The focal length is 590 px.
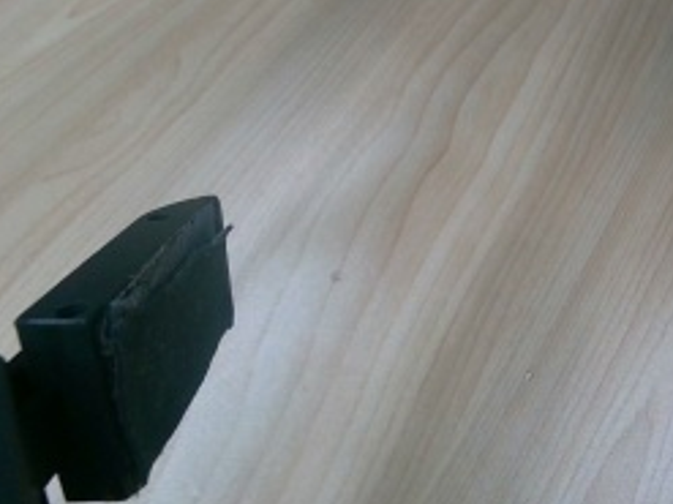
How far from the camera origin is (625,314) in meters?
0.195

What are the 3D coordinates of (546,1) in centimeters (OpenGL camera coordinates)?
(10.3, 12.3, -27.5)

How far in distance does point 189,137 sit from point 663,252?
0.629 ft

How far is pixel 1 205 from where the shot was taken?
243 millimetres

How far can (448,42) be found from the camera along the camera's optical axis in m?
0.266

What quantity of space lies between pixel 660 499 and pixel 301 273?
13.7 centimetres

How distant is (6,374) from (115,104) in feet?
0.709

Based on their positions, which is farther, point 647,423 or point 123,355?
point 647,423

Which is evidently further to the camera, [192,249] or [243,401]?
[243,401]

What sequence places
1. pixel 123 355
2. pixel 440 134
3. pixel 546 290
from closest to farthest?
pixel 123 355 < pixel 546 290 < pixel 440 134

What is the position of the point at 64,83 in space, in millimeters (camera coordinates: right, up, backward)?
(-116, 73, -272)

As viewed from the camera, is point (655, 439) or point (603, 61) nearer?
point (655, 439)

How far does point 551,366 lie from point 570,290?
0.030 m

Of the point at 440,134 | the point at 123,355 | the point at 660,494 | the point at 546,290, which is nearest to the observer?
the point at 123,355

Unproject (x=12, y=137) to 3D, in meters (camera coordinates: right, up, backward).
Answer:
(-0.130, 0.047, -0.259)

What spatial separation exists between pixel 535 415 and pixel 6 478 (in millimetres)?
160

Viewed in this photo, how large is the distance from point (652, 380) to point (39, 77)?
0.904ft

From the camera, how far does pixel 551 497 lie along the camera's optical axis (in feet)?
0.563

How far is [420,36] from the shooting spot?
26.9cm

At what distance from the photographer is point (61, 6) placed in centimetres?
29.7

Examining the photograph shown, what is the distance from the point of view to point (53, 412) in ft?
0.233

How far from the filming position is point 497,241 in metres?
0.214

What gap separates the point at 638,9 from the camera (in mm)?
268
